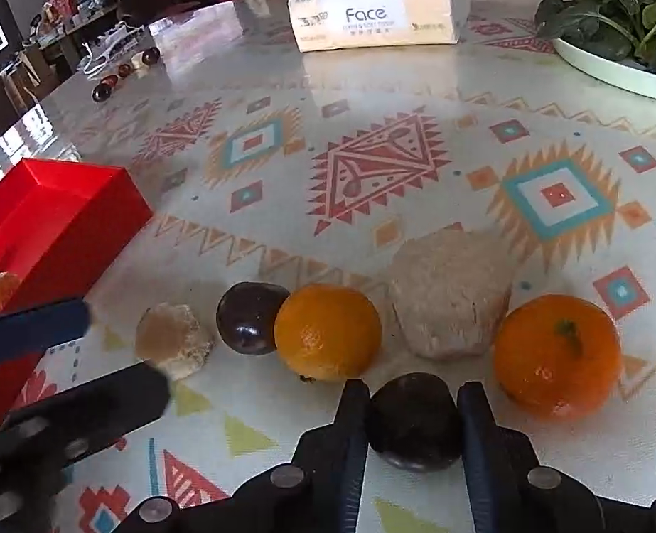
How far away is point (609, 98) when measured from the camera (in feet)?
0.702

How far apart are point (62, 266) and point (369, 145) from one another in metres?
0.182

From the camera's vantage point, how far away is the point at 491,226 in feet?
0.561

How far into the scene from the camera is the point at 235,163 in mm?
262

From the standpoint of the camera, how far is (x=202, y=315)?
0.606ft

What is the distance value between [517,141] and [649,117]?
9.2 cm

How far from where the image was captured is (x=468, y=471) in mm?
94

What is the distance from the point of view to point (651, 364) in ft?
0.366

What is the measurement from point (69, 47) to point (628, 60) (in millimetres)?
4794

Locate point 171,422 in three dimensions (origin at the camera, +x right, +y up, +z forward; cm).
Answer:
(-6.2, -5.8, 15.3)

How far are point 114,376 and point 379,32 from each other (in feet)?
1.037

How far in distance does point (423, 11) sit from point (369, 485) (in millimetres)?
317

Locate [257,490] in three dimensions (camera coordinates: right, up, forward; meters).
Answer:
(-0.015, -0.042, 0.075)

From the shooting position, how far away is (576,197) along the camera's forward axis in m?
0.168

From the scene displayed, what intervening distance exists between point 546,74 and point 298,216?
195 millimetres

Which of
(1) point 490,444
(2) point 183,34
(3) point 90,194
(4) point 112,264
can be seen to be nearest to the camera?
(1) point 490,444

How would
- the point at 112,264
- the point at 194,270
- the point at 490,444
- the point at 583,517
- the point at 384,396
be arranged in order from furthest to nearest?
1. the point at 112,264
2. the point at 194,270
3. the point at 384,396
4. the point at 490,444
5. the point at 583,517

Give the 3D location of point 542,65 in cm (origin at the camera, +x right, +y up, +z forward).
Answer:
(14.5, 14.5, 25.8)

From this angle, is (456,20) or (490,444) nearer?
(490,444)

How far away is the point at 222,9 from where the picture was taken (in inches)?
27.00

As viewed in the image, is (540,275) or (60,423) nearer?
(60,423)

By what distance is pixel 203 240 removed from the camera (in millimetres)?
220

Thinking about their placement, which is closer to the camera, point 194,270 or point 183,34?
point 194,270
